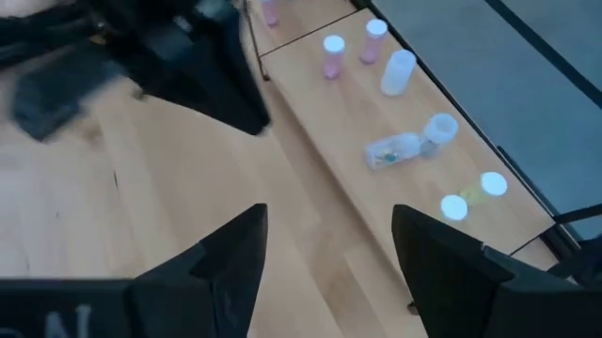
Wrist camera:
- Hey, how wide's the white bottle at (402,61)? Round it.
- 0.03 metres
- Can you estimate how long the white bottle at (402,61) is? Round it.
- 0.06 metres
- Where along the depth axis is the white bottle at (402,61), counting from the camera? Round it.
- 0.38 metres
